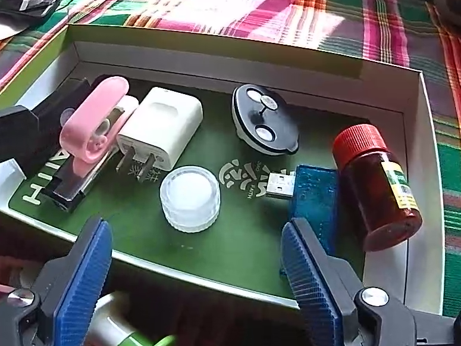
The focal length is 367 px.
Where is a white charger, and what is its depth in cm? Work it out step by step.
Position in the image: (160, 128)
Edge pixels: (130, 118), (182, 150)
Span in the image = √((182 - 130)² + (150 - 118)²) = 61 px
Real span ≈ 3.3 cm
Depth = focal length × real span / span in the image = 367 × 3.3 / 61 = 19.9 cm
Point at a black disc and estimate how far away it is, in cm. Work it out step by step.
Position in the image: (265, 119)
Edge pixels: (233, 92), (293, 153)
Span in the image = √((293 - 233)² + (153 - 92)²) = 86 px
Real span ≈ 4.5 cm
Depth = focal length × real span / span in the image = 367 × 4.5 / 86 = 19.2 cm
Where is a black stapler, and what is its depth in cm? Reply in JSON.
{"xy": [67, 185], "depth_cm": 18.2}
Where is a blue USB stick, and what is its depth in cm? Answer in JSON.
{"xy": [306, 193], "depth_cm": 16.4}
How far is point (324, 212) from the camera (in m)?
0.156
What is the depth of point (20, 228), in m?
0.151
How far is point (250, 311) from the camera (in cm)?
12.7
